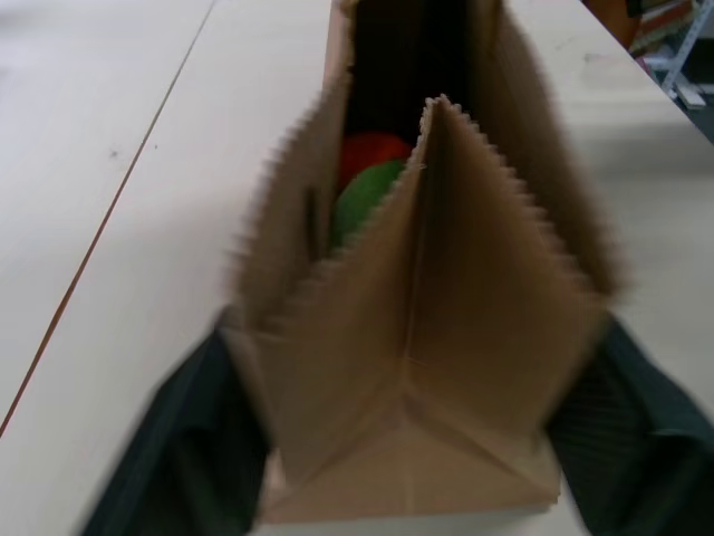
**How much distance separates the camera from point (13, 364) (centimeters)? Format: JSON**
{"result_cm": 18.5}

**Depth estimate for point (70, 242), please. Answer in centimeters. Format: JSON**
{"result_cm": 22.5}

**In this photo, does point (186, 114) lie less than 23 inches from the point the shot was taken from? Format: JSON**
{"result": true}

